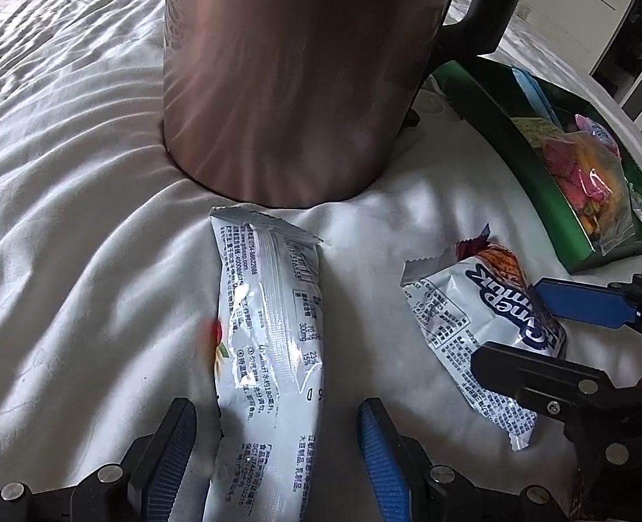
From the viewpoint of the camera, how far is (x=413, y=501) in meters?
0.063

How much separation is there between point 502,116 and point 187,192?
223 mm

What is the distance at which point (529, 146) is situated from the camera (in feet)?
0.668

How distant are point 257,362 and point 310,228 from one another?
7.3 cm

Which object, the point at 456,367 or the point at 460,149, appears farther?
the point at 460,149

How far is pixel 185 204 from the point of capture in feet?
0.509

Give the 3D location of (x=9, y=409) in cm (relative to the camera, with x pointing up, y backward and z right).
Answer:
(-4.9, -7.9, -11.2)

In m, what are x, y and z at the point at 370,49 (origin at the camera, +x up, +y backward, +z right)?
(0.088, -0.124, 0.023)

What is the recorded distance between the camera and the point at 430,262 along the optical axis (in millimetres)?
127

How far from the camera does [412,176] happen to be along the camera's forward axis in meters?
0.193

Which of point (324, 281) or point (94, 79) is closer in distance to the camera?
point (324, 281)

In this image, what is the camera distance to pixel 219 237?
0.136 meters

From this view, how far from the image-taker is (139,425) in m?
0.097

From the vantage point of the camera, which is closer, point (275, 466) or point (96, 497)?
point (96, 497)

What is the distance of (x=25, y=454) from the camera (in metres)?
0.075

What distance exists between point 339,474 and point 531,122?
0.934ft

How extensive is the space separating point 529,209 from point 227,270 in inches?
7.67

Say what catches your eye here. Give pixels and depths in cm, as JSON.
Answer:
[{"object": "long silver snack packet", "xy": [269, 388], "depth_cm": 10.7}]
